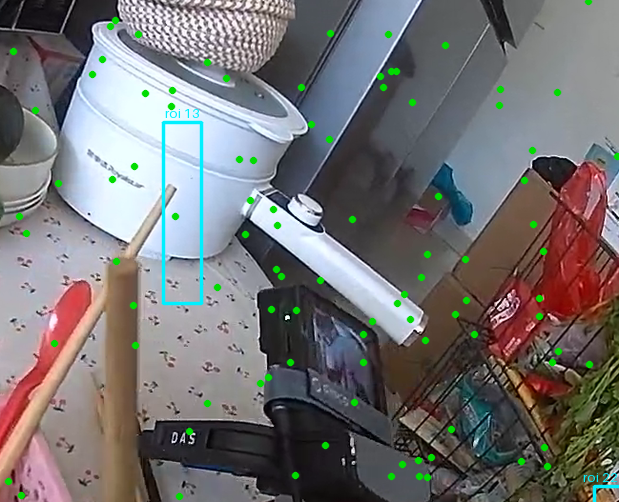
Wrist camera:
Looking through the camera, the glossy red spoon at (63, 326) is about 22.5 centimetres away.
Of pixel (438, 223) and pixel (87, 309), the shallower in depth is pixel (87, 309).
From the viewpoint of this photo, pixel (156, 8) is 50.7 centimetres away.
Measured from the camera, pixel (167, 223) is 54.7 centimetres away.
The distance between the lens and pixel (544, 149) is 271.3 centimetres.
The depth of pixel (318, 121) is 73.8 centimetres.
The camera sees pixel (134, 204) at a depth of 52.8 centimetres.
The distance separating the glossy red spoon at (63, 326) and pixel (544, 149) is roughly 285.3 centimetres.
